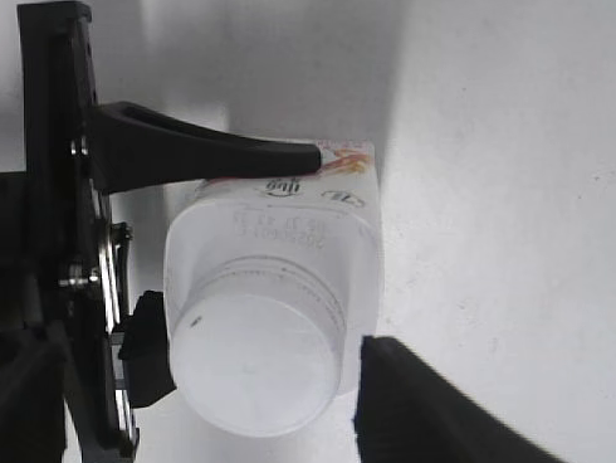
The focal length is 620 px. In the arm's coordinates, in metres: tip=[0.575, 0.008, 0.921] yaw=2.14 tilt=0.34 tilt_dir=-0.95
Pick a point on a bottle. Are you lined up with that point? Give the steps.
Bottle: at (272, 259)
Going straight down, the gripper lands at: (231, 350)
Gap right in the image ≈ 0.004 m
Gap up in the image ≈ 0.014 m
Image right, in the arm's axes = (cos(yaw), sin(yaw)) = (cos(2.14), sin(2.14)) = (-0.539, 0.842)
Image up, in the arm's axes = (-sin(yaw), cos(yaw)) = (-0.842, -0.539)
Move = gap right × image right + gap up × image up = 0.004 × (-0.539, 0.842) + 0.014 × (-0.842, -0.539) = (-0.014, -0.004) m
Target = tip + move = (0.575, 0.008) + (-0.014, -0.004) = (0.561, 0.004) m
Distance to move = √((-0.014)² + (-0.004)²) = 0.015 m
Lined up (within 0.02 m)? 0.015 < 0.02, so yes
